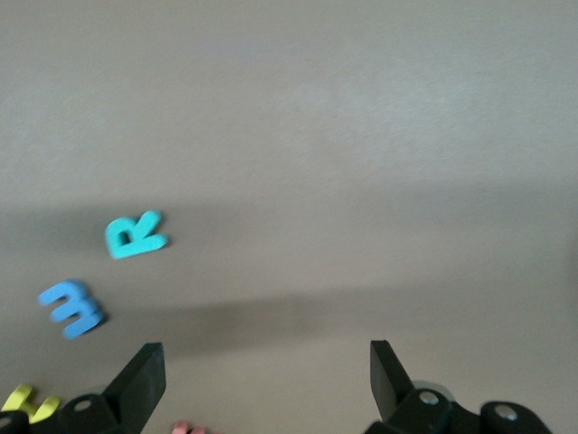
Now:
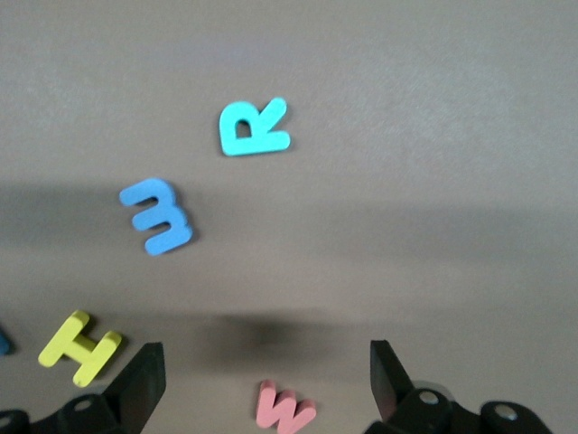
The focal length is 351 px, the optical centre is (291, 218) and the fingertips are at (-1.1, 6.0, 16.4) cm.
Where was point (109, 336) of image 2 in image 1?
[48, 402]
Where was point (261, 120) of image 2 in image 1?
[138, 229]
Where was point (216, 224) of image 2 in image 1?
[121, 307]
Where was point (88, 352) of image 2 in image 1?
[32, 414]
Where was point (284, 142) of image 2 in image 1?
[158, 243]
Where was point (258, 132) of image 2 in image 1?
[136, 238]
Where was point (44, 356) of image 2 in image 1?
out of view
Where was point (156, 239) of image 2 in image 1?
[71, 326]
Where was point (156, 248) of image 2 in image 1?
[72, 333]
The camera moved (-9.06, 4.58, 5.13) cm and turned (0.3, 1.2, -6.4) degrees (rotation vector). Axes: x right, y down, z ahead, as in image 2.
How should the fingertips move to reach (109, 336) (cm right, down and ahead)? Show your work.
Same point in image 1: (48, 402)
Lens distortion: small
Without the rotation = (48, 402) rotated by (-0.3, -1.2, 6.4) degrees = (17, 378)
Disparity in x = 17 - 109 = -92 px
Pixels from centre = 17 - 291 = -274 px
Depth = (focal length * move right - pixels from centre * move ahead) / disparity = (351 * (-9.06) - (-274) * 5.13) / (-92) = (-3180.06 - (-1405.62)) / (-92) = -1774.44 / (-92) = 19.3 cm
Right of the camera ≈ -10.1 cm
Down from the camera ≈ 6.6 cm
From the fingertips = (right, down, depth) - fingertips = (-10.1, 6.6, 19.3) - (-1.1, 6.0, 16.4) = (-9.0, 0.6, 2.9) cm
Would closing now pinch that exact spot? no
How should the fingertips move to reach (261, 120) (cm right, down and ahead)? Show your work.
Same point in image 1: (138, 229)
Lens distortion: small
Without the rotation = (138, 229) rotated by (-0.3, -1.2, 6.4) degrees = (129, 213)
Disparity in x = 129 - 261 = -132 px
Pixels from centre = 129 - 291 = -162 px
Depth = (focal length * move right - pixels from centre * move ahead) / disparity = (351 * (-9.06) - (-162) * 5.13) / (-132) = (-3180.06 - (-831.06)) / (-132) = -2349 / (-132) = 17.8 cm
Right of the camera = (x - centre x) * depth / focal length = (261 - 291) * 17.8 / 351 = -1.5 cm
Down from the camera = (y - centre y) * depth / focal length = (120 - 218) * 17.8 / 351 = -5.0 cm
From the fingertips = (right, down, depth) - fingertips = (-1.5, -5.0, 17.8) - (-1.1, 6.0, 16.4) = (-0.4, -11.0, 1.4) cm
Would closing now pinch that exact spot? no
